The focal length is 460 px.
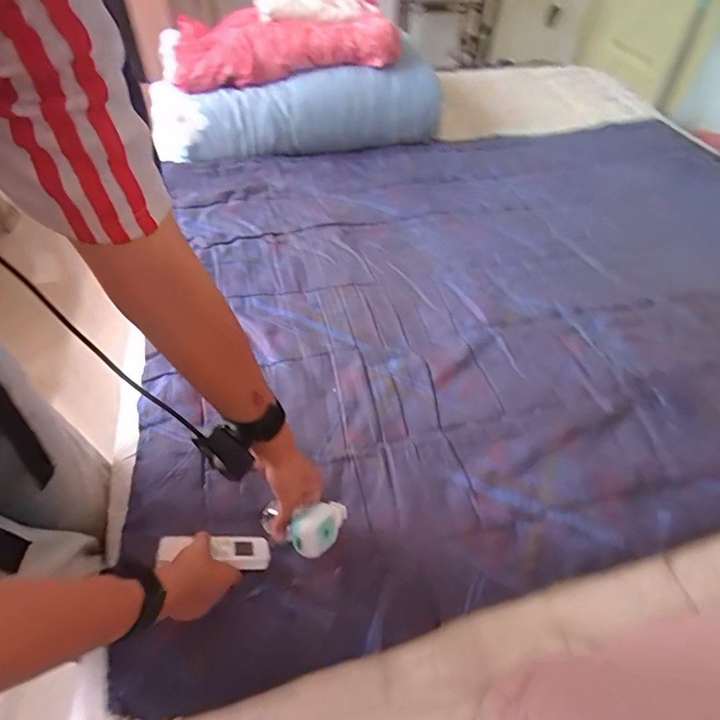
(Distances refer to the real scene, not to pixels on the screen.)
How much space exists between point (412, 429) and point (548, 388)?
260 millimetres

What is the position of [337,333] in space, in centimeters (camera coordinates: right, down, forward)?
(-4.4, -5.0, 88.5)

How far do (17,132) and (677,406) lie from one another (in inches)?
36.34

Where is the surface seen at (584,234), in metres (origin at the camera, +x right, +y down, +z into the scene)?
(0.555, -0.310, 1.144)

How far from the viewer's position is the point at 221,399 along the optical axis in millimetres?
466

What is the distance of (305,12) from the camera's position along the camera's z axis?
129.1 cm

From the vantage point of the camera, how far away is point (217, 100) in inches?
48.72

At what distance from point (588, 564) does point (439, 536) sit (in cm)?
20.1

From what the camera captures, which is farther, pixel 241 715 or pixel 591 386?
pixel 591 386

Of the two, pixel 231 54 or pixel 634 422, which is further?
pixel 231 54

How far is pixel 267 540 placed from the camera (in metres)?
0.626

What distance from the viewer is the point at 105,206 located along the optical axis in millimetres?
277

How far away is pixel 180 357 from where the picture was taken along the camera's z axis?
41.8 centimetres

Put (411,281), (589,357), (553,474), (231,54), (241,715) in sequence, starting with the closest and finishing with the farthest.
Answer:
(241,715) → (553,474) → (589,357) → (411,281) → (231,54)

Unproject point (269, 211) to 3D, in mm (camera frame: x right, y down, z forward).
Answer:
(-218, -358, 1120)

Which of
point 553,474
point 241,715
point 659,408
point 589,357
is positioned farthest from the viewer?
point 589,357

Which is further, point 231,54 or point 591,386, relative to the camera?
point 231,54

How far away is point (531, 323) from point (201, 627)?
748mm

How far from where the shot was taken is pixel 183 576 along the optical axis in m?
0.496

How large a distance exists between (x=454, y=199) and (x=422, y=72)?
40.2cm

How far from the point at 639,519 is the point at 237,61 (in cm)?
136.1

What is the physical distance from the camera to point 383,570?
0.619 meters

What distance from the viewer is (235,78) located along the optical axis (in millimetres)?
1222
